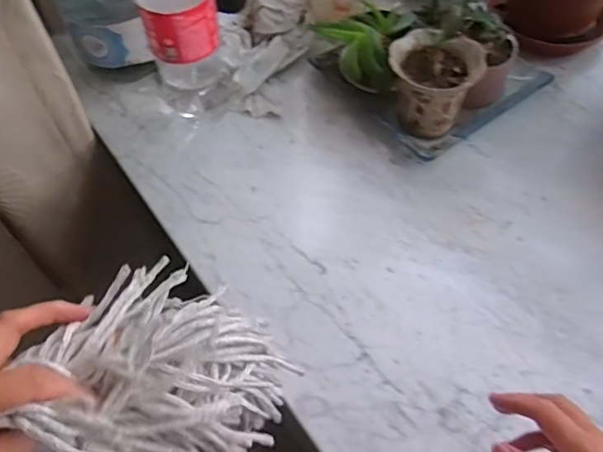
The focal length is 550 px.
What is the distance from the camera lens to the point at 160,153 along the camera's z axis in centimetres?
73.6

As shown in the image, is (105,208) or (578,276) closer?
(578,276)

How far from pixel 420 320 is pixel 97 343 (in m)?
0.362

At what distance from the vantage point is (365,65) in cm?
68.7

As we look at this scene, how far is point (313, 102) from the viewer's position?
2.539ft

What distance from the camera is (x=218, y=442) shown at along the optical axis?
1.171 ft

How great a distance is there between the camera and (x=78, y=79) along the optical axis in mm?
807

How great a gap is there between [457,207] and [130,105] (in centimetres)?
47.2

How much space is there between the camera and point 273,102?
774 millimetres

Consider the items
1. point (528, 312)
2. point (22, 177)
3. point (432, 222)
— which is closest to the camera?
point (528, 312)

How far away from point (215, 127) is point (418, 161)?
0.918ft

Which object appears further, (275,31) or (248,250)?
(275,31)

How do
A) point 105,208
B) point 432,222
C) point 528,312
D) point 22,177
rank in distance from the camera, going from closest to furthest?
point 528,312, point 432,222, point 22,177, point 105,208

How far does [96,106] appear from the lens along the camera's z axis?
30.72 inches

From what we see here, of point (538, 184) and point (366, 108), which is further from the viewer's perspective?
point (366, 108)

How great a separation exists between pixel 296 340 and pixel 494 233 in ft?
0.882

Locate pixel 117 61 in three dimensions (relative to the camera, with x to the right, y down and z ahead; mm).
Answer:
(-254, -227, 757)

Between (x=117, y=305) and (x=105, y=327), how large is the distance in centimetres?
1.5

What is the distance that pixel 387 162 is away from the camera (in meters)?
0.712

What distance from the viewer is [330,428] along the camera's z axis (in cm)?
54.5

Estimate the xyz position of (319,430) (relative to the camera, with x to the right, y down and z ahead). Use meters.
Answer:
(0.018, 0.203, 0.543)

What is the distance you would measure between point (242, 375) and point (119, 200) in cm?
50.5

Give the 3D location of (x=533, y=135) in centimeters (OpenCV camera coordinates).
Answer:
(30.4, -11.9, 71.7)
